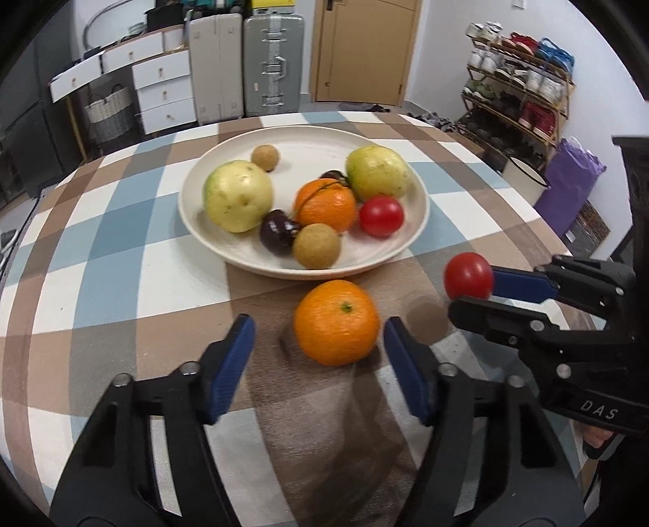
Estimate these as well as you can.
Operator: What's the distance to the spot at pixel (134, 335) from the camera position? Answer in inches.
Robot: I'd estimate 5.6 in.
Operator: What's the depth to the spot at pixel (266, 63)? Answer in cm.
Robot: It's roughly 124.3 cm from the lens.
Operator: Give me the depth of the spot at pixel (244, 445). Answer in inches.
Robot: 4.3 in from the camera.
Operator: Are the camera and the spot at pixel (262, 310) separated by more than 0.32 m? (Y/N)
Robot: N.
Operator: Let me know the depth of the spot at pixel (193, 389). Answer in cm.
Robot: Close to 6.5 cm.
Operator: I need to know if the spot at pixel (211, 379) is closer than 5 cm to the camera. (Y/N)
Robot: N.
